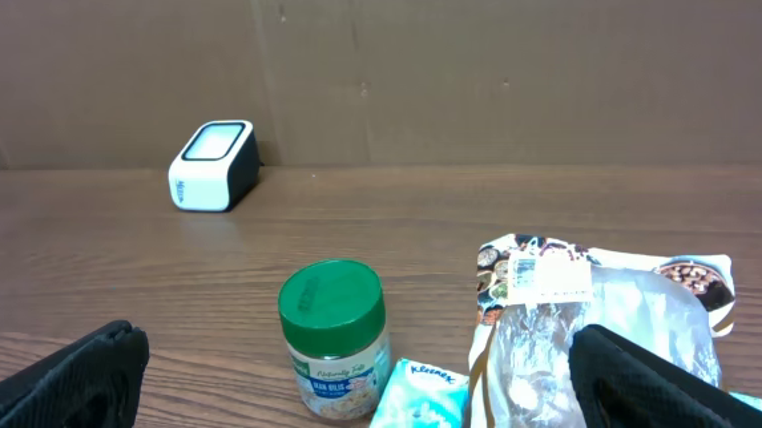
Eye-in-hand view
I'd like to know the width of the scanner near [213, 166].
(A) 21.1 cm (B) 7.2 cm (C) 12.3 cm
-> C
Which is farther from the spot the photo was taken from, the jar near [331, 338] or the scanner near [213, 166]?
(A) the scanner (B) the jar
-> A
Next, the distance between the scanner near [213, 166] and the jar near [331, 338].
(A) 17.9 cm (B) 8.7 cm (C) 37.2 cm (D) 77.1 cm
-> C
